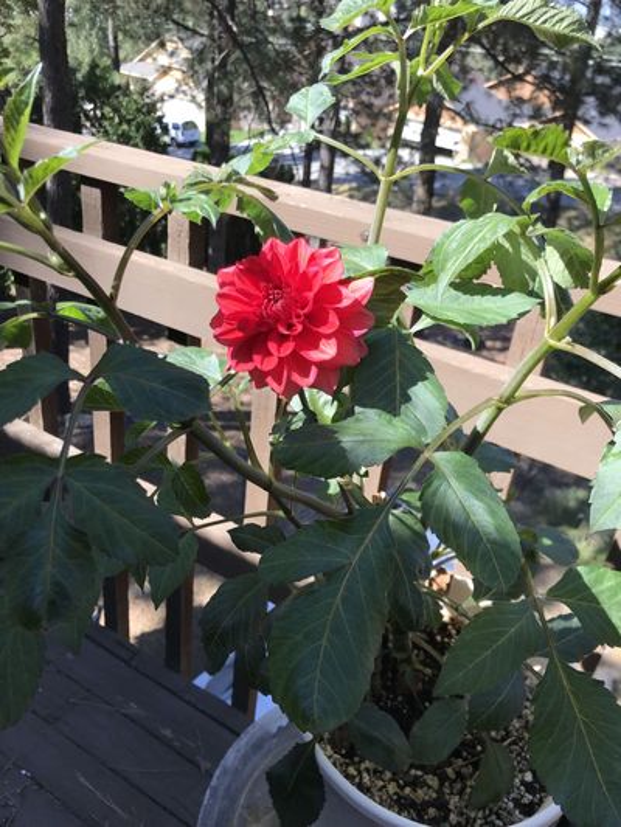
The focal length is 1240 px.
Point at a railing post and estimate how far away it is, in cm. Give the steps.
Pixel: (180, 453)
Edges: (180, 671), (187, 221)
Span in the image = √((187 − 180)² + (671 − 221)²) = 450 px
Real span ≈ 67.5 cm
Distance from the camera = focal length × real span ÷ span in the image = 1240 × 67.5 ÷ 450 = 186.0 cm
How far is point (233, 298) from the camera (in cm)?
97.2
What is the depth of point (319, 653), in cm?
90.0
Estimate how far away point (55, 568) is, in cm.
88.1
